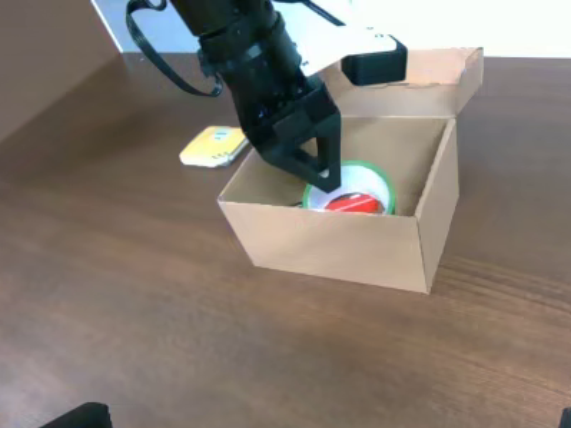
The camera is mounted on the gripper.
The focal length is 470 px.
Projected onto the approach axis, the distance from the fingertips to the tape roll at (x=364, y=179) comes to 378 millimeters.
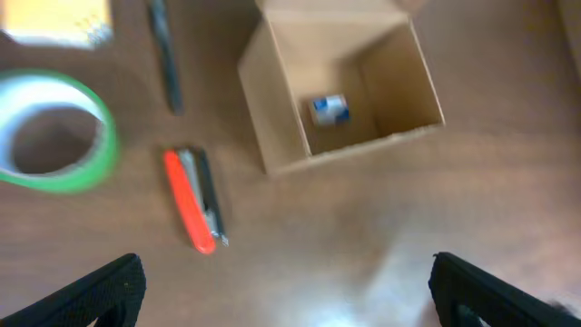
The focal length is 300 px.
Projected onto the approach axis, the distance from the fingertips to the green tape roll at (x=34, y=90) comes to 164 millimeters.
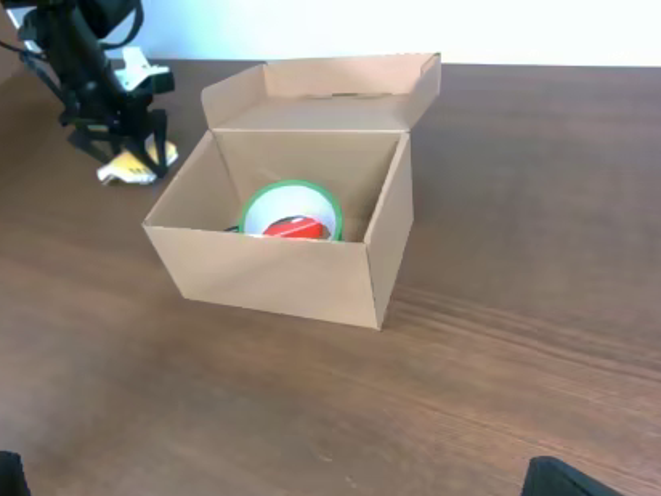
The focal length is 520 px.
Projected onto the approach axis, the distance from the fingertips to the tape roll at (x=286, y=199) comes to 387 millimeters.
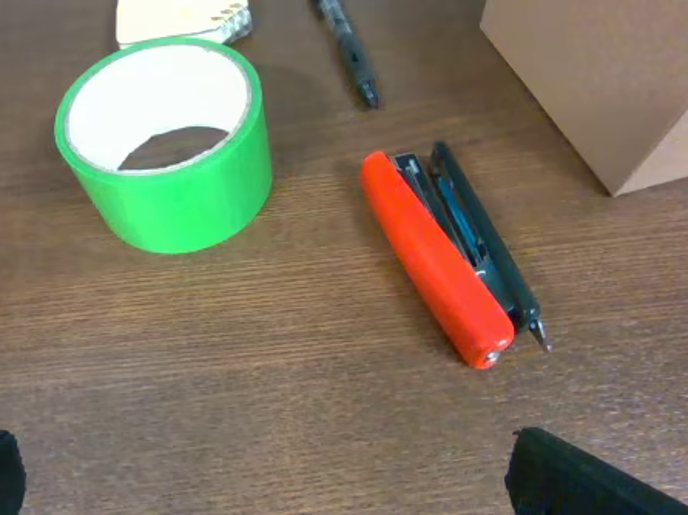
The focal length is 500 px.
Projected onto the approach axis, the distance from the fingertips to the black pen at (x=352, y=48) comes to 241 millimeters.
